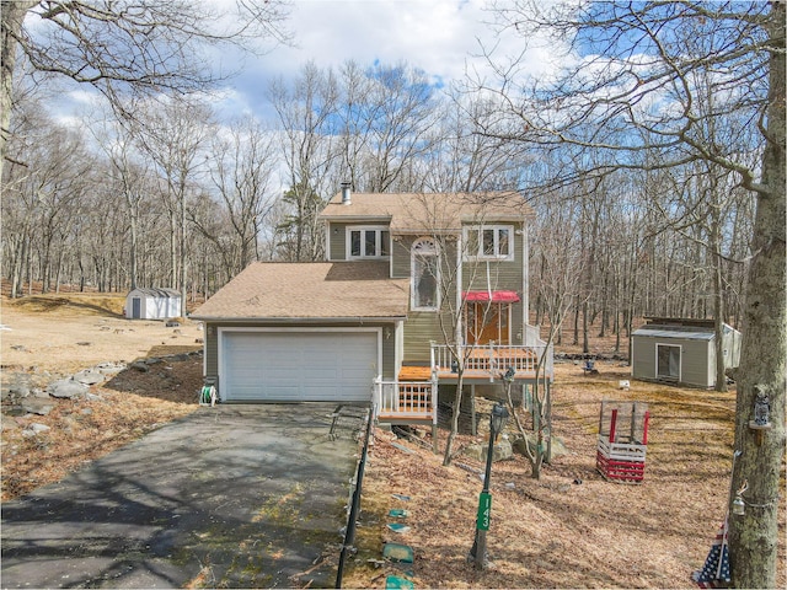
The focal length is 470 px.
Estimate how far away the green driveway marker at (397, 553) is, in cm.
493.4
